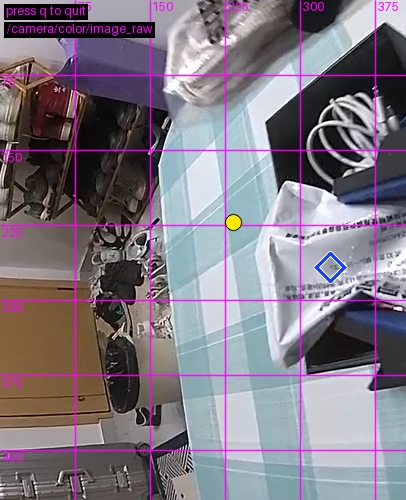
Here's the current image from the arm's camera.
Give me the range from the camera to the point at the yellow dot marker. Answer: 45.0 cm
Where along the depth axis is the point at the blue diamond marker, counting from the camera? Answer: 12.2 cm
